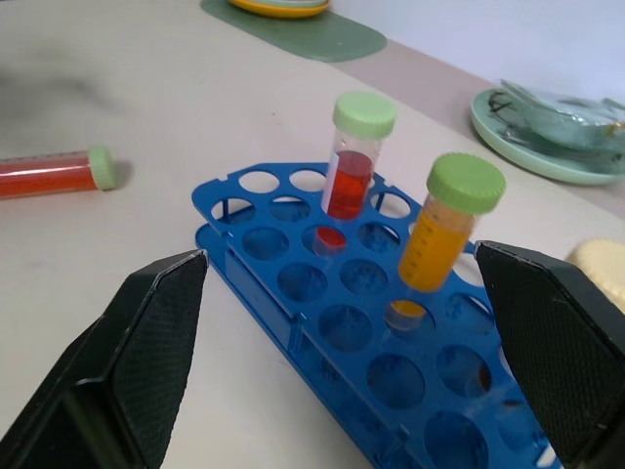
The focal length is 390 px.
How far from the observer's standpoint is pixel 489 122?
45.2 cm

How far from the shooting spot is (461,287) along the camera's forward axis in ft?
0.745

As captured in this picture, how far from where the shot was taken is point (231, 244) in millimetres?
227

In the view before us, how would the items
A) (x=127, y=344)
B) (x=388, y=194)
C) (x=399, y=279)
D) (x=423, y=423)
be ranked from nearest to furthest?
(x=127, y=344) < (x=423, y=423) < (x=399, y=279) < (x=388, y=194)

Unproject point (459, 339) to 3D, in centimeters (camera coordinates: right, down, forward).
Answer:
(8.0, 5.6, 20.2)

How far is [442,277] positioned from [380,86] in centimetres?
38.0

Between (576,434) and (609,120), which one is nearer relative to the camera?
(576,434)

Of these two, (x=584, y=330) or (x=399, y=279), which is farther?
(x=399, y=279)

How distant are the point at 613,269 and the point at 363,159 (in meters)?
0.125

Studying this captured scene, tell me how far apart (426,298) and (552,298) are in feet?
0.489

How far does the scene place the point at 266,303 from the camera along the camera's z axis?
0.220 metres

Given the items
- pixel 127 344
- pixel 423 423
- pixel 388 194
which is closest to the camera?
pixel 127 344

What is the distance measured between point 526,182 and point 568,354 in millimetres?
384

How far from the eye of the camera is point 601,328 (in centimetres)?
6.1

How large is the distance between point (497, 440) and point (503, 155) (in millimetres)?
334

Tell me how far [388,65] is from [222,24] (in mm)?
269

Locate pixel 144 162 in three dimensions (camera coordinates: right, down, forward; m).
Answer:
(-0.140, -0.061, 0.333)

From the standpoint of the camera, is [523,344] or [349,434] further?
[349,434]

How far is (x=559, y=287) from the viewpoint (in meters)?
0.071

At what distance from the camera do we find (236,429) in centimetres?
19.8

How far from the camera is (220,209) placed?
0.257 meters

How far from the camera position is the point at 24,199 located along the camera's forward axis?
0.287 metres

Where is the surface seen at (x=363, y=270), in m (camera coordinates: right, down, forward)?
(0.034, 0.022, 0.232)
